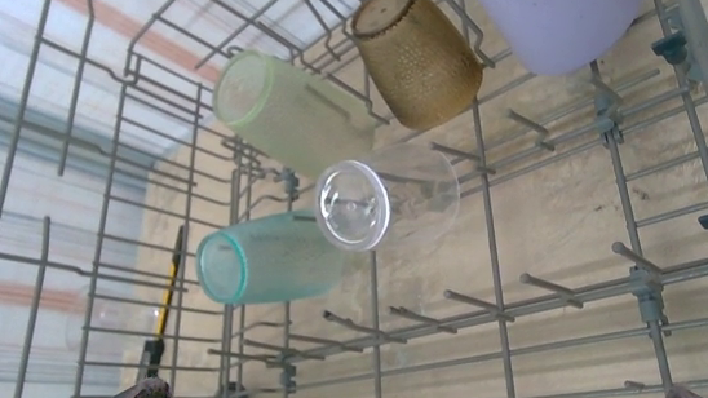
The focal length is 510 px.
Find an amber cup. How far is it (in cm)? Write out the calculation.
Pixel: (414, 51)
Edges: (374, 83), (455, 25)
Apparent size = sqrt((455 - 374)**2 + (83 - 25)**2) = 100 px
Actual size ~ 6.6 cm
Depth = focal length * actual size / apparent size = 510 * 6.6 / 100 = 33.7 cm
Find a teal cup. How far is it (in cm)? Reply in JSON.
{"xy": [262, 261], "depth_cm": 37.3}
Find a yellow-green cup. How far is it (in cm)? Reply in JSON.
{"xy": [288, 109], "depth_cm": 36.9}
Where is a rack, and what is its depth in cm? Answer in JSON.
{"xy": [640, 287], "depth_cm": 26.8}
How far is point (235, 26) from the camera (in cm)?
63.7
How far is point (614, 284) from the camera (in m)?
0.29
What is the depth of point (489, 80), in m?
0.42
